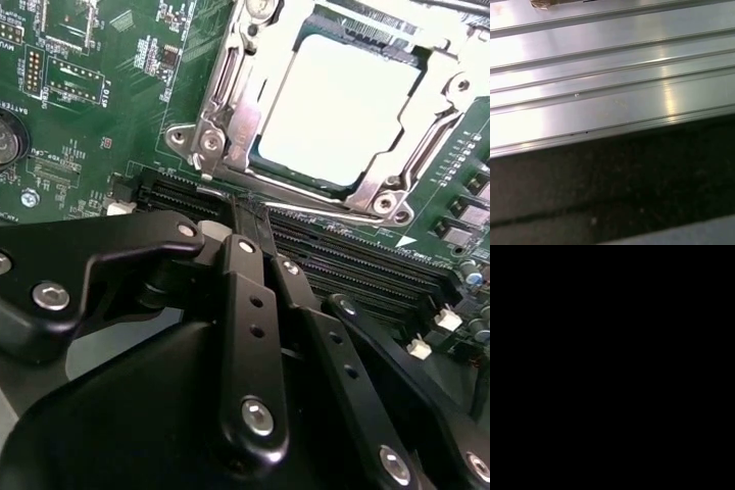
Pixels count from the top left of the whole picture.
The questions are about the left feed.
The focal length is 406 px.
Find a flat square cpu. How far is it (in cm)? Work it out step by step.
Location: (341, 113)
Edge pixels: (315, 178), (359, 49)
Span in pixels = sqrt((359 - 315)**2 + (178 - 49)**2) = 136 px
Real span ~ 4.4 cm
Depth = focal length * real span / span in pixels = 406 * 4.4 / 136 = 13.1 cm
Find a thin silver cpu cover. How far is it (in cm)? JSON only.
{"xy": [223, 92], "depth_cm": 13.4}
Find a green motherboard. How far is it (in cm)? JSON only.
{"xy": [92, 122], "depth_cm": 15.1}
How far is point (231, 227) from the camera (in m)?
0.140
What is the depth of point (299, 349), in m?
0.099
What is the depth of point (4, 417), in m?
0.064
